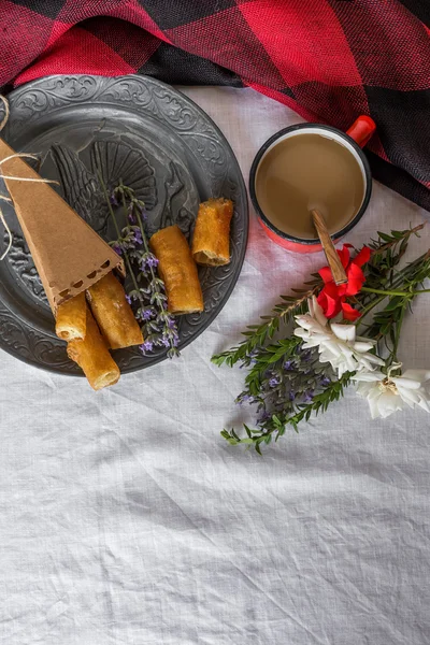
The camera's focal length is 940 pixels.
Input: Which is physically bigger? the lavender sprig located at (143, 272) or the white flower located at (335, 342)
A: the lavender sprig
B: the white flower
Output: A
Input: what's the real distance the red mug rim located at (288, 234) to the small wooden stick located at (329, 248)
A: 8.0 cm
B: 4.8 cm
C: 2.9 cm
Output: B
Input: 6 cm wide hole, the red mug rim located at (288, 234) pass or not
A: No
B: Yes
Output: A
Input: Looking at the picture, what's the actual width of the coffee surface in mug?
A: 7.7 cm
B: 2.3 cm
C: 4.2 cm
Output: A
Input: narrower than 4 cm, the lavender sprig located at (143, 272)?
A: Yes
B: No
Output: A
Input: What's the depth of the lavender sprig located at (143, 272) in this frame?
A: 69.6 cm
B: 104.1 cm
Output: A
